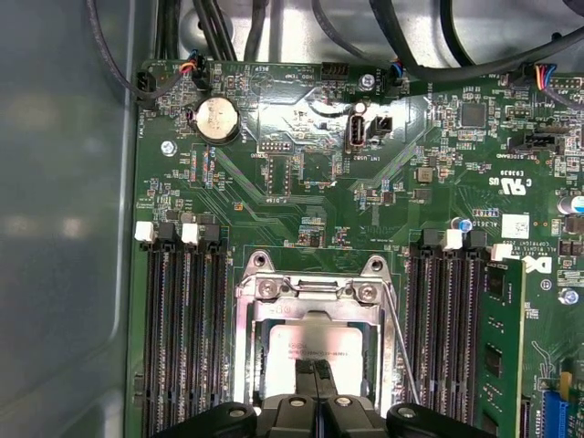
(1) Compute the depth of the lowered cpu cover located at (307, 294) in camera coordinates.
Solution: 17 cm.
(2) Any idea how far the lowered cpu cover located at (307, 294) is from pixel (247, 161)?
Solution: 7 cm.
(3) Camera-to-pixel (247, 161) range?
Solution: 17 cm.
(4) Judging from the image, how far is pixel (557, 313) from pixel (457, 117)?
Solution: 11 cm.
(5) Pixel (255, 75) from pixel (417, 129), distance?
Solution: 8 cm.
